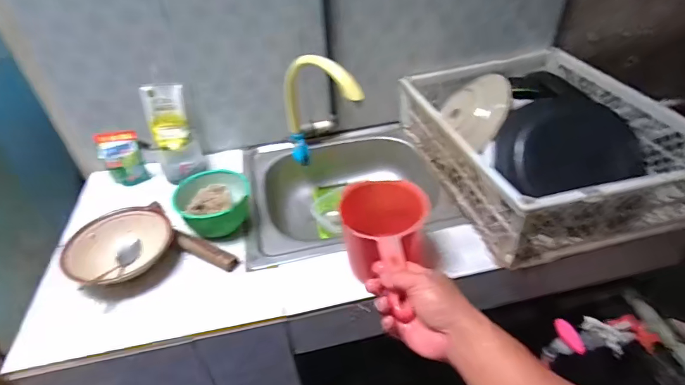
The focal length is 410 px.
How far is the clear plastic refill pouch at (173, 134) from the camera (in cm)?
87.5
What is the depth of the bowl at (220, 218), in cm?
79.3
